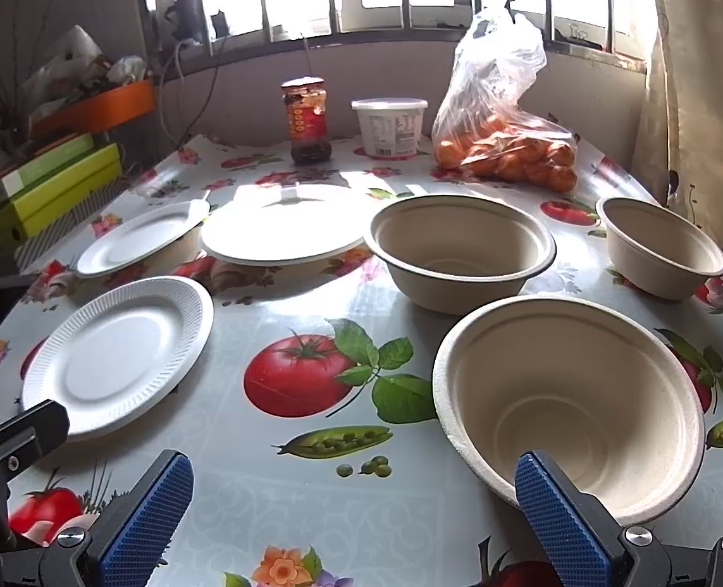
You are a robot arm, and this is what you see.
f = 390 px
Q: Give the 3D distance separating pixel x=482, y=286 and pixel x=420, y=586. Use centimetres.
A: About 15.7cm.
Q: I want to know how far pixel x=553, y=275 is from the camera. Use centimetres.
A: About 29.4cm.
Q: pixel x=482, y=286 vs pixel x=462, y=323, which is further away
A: Pixel x=482, y=286.
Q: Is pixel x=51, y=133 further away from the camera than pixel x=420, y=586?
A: Yes.
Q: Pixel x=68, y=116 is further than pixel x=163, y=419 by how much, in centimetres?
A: About 37.2cm.
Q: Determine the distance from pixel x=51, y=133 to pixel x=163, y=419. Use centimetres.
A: About 75.0cm.
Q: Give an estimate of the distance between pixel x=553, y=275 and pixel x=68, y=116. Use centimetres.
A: About 88.3cm.
